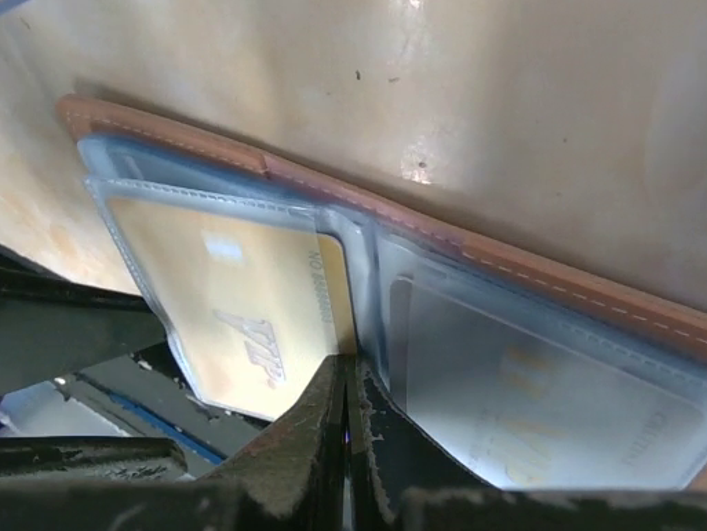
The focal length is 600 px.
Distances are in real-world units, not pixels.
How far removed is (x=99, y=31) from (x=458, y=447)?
116mm

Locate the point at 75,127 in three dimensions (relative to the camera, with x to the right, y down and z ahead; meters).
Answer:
(-0.067, -0.033, 0.144)

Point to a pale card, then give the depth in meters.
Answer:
(523, 389), 0.108 meters

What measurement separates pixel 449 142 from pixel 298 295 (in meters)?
0.054

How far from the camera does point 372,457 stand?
0.273 ft

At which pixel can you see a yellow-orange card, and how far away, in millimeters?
(221, 298), 145 millimeters

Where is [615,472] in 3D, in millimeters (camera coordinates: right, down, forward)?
(49, 38, 108)

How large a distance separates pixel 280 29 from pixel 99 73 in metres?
0.058

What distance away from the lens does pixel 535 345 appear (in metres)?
0.100

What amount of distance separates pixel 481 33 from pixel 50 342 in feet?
0.434

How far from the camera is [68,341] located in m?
0.156

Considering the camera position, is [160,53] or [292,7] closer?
[292,7]

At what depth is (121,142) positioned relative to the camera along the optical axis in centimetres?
13.1

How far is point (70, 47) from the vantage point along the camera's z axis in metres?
0.132

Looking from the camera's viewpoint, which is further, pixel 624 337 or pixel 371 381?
pixel 371 381

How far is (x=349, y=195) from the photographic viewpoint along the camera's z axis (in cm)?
10.8

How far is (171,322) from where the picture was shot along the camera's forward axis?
16.3cm

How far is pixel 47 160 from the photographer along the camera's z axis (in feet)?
0.589

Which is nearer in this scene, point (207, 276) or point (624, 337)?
point (624, 337)
